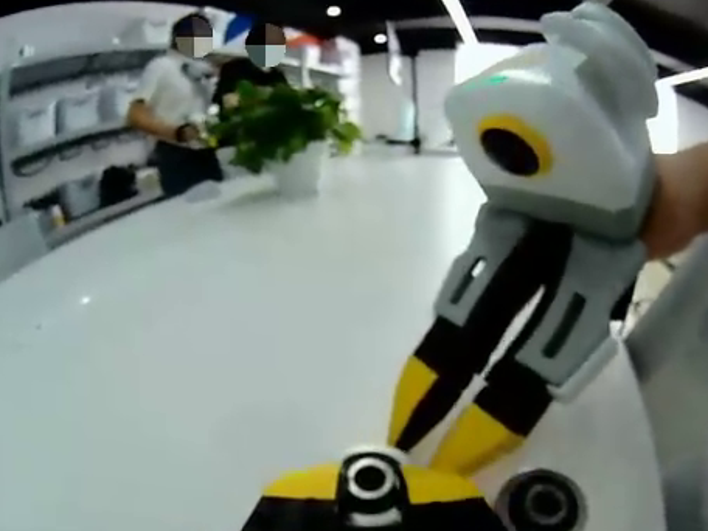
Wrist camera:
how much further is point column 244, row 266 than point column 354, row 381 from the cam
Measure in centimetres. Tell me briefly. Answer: Point column 244, row 266 is 18.4 cm farther back.
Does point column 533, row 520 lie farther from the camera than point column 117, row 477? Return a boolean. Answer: False
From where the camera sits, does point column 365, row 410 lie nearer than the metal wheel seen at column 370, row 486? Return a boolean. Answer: False
